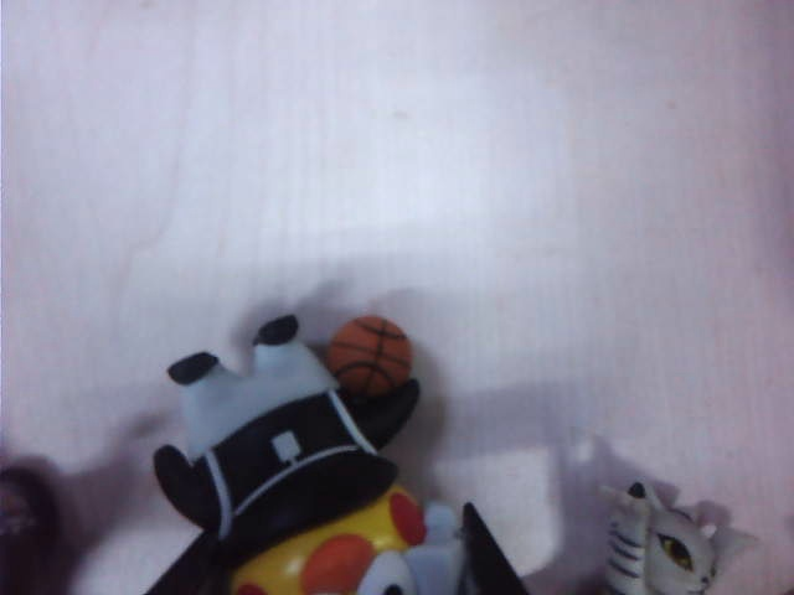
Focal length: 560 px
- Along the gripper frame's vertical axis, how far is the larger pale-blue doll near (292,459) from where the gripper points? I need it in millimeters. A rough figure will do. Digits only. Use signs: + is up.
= 18
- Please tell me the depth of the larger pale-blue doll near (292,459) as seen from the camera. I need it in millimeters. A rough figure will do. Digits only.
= 82
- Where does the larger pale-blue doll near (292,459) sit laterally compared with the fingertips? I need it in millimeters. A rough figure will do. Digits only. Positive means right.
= -7
